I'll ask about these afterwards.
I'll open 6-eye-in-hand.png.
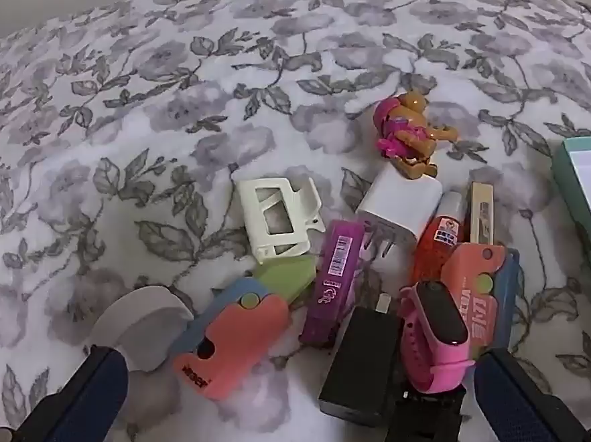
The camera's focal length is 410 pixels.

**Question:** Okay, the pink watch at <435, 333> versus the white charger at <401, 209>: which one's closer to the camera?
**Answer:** the pink watch

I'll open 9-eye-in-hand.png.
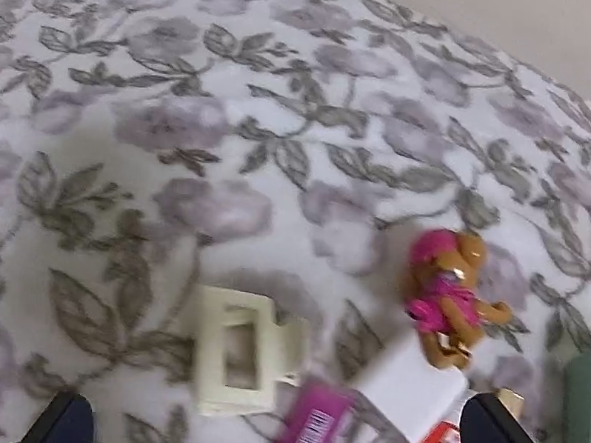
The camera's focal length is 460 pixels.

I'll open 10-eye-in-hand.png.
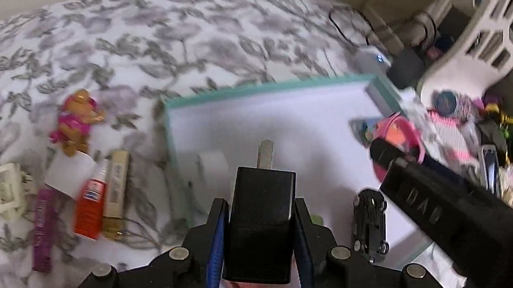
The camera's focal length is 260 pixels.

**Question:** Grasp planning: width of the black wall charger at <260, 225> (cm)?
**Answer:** 2.6 centimeters

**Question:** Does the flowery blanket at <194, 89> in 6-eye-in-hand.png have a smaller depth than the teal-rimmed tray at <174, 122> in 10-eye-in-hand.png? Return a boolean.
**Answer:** false

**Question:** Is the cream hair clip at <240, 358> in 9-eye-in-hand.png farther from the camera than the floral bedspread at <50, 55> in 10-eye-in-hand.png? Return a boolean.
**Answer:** false

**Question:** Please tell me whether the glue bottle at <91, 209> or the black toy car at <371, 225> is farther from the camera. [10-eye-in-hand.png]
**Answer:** the black toy car

